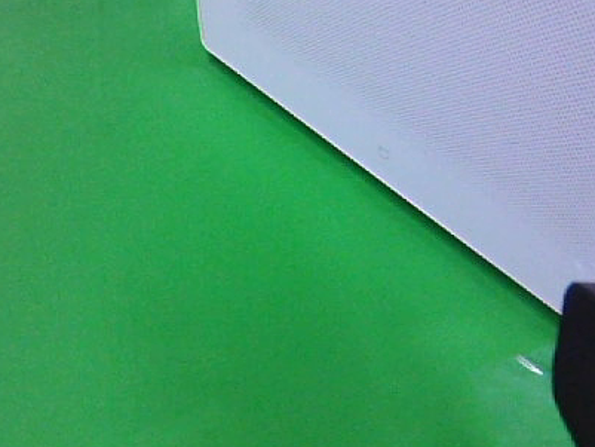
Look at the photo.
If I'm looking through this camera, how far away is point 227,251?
approx. 17.2 inches

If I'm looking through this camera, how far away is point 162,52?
approx. 21.6 inches

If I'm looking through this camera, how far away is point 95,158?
approx. 19.0 inches

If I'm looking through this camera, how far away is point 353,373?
approx. 15.4 inches

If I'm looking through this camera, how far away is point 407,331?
approx. 15.9 inches

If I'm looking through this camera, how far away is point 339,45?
approx. 16.3 inches

